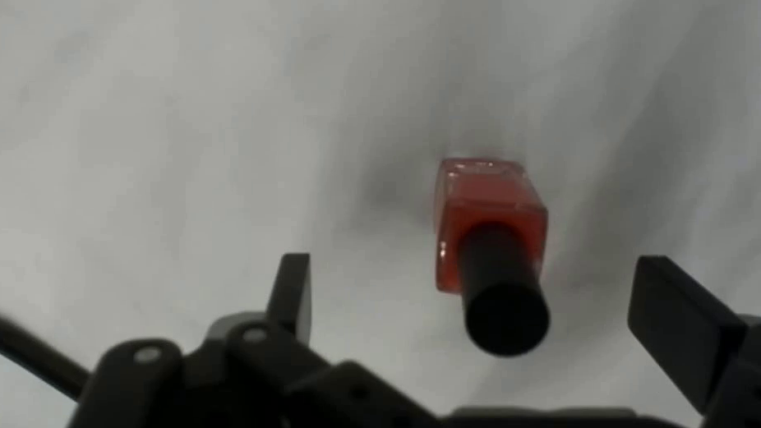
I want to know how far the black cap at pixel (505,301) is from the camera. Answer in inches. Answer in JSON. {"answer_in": 4.9}
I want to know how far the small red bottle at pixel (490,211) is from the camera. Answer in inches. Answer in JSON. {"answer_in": 6.1}
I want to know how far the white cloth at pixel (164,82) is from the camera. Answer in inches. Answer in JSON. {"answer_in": 7.9}
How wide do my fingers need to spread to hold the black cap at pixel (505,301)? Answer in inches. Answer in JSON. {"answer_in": 0.7}
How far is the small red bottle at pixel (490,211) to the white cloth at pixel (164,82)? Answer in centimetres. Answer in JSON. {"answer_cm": 11.5}
